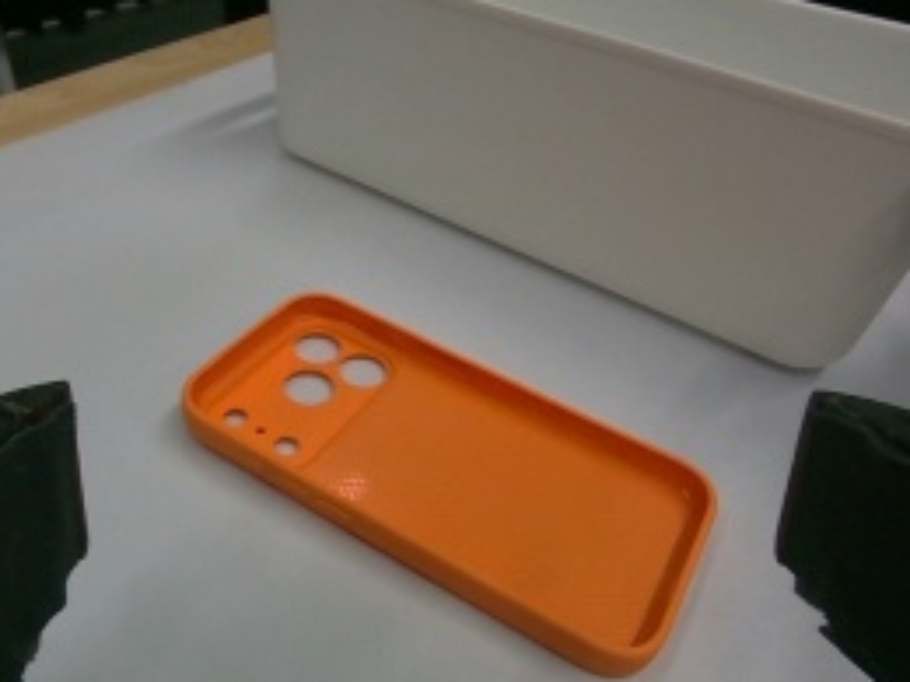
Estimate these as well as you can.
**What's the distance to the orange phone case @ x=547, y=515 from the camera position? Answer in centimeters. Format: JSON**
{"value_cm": 22}

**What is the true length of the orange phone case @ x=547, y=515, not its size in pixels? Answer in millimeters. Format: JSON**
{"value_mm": 154}

